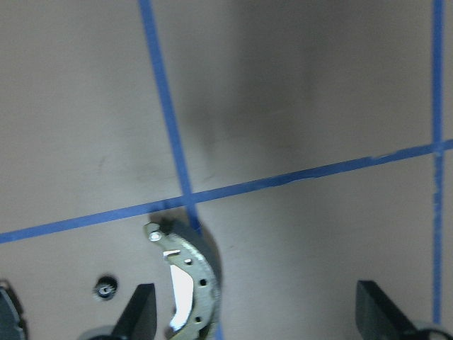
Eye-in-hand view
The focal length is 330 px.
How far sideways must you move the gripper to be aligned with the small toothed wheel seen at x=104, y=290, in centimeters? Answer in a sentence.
For the fingers to line up with the small toothed wheel seen at x=104, y=290, the hand should shift 13.7 cm left.
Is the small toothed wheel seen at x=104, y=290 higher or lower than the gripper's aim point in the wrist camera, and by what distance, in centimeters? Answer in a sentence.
In the gripper's frame, the small toothed wheel seen at x=104, y=290 sits relative to its pointing line, up or down, at 8.0 cm down.
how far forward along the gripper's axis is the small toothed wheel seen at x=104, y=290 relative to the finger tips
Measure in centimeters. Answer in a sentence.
The gripper's remaining advance to be level with the small toothed wheel seen at x=104, y=290 is 15.7 cm.
